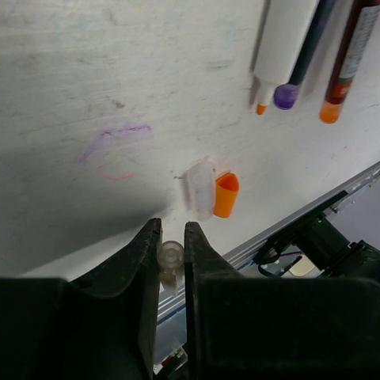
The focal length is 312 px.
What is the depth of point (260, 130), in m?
0.154
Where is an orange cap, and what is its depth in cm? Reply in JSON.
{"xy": [225, 195], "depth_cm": 16.7}
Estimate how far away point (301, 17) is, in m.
0.092
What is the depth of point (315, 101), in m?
0.171
